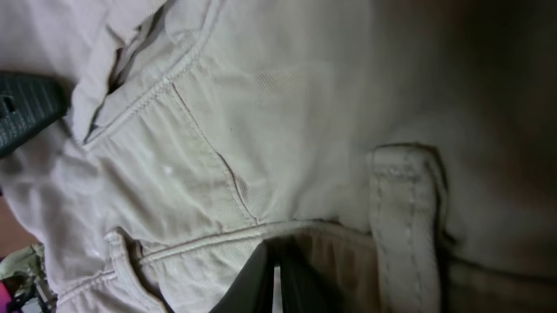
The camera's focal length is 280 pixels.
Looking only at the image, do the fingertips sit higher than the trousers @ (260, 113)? No.
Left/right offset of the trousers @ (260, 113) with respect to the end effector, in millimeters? 5 mm to the left, roughly.
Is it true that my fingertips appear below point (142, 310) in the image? No.
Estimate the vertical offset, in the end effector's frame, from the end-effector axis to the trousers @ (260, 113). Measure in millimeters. You need 44 mm up.
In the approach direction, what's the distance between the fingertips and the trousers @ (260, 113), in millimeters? 21 mm.
